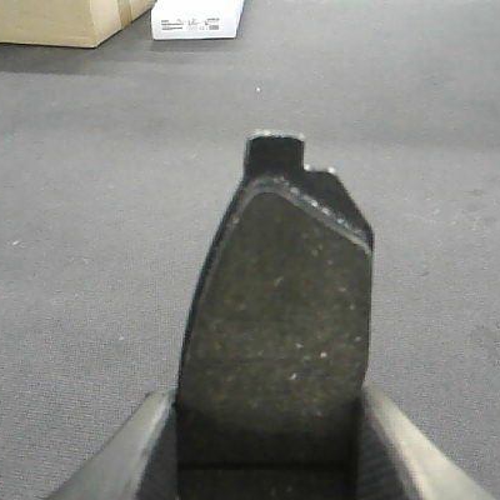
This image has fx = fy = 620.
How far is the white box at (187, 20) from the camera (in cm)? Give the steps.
Real size: about 14.4 cm
Endpoints: (151, 20), (239, 20)
Size in pixels = 239 - 151 = 88 px
Depth = focal length * real size / size in pixels = 620 * 14.4 / 88 = 101.5 cm
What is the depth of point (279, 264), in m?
0.115
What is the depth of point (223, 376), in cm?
11.9
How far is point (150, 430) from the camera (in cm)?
10.8
